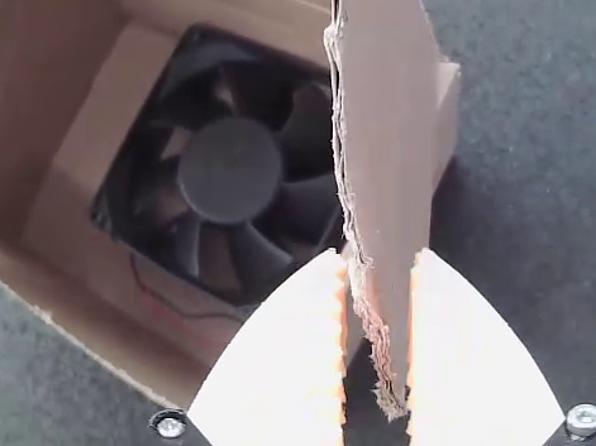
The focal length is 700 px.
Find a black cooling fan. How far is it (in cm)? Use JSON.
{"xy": [220, 190], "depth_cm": 25.2}
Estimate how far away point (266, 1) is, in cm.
22.3
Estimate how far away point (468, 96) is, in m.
0.290
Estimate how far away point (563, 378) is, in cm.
25.1
